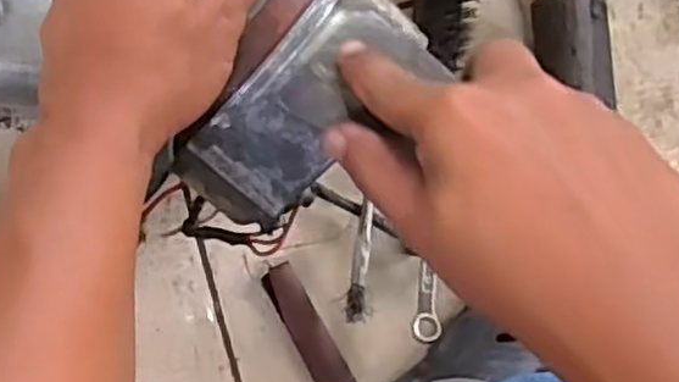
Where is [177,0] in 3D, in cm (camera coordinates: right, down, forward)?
(-6.2, -7.2, 30.6)

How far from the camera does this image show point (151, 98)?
0.30 meters

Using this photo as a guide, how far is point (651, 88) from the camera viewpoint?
2.211 feet

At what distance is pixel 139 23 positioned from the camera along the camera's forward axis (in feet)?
0.98

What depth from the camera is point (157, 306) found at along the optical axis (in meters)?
0.57

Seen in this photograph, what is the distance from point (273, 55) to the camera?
35.7 centimetres

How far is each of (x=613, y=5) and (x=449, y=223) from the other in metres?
0.44

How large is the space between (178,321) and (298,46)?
284 millimetres

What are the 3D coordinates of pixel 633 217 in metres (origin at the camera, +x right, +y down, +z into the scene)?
(0.086, 0.008, 0.267)

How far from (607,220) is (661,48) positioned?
1.497 feet

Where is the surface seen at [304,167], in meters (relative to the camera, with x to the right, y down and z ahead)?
(-0.017, -0.011, 0.376)

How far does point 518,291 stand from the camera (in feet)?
0.89

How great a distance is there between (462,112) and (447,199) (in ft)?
0.10

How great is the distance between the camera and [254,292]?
1.945 feet

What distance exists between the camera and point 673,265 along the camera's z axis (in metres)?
0.26

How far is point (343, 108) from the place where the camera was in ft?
1.14
